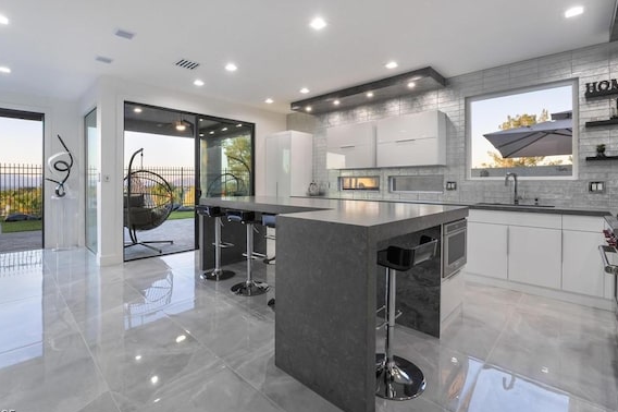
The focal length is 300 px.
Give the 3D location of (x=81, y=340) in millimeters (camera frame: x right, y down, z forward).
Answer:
(-1680, 987, 2240)

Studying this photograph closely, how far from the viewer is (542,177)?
373 cm

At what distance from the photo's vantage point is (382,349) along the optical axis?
2213 mm

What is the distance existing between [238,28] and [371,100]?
8.69ft

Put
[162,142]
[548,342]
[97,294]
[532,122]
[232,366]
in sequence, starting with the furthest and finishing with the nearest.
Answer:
[162,142] > [532,122] > [97,294] > [548,342] > [232,366]

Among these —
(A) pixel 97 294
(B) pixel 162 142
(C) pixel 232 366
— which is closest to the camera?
(C) pixel 232 366

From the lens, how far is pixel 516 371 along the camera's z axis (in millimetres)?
1953

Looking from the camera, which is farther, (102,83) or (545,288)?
(102,83)

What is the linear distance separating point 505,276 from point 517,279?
0.11 metres

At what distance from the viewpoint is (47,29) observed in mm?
2884

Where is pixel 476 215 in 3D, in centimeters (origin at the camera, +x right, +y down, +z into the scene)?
(193, 10, 358)

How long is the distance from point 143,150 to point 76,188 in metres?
1.75

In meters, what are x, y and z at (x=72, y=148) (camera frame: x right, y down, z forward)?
(-4.38, -1.06, 5.50)

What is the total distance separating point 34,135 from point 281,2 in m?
5.58

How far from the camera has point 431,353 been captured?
215 cm

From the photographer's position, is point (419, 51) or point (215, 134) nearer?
point (419, 51)

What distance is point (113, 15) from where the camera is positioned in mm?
2656

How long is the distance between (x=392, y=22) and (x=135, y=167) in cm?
439

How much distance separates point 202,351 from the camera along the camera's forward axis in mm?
2130

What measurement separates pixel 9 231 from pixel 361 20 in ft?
28.1

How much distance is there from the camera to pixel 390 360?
1865 mm

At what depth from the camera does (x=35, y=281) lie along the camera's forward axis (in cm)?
356

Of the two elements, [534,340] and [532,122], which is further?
[532,122]
